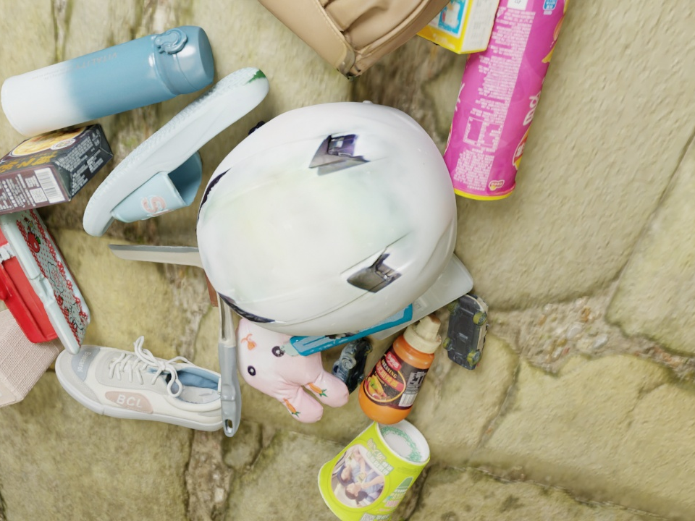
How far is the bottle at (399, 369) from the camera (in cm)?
78.1
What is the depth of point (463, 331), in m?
0.724
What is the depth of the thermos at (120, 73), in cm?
65.7
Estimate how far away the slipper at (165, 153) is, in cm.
67.2
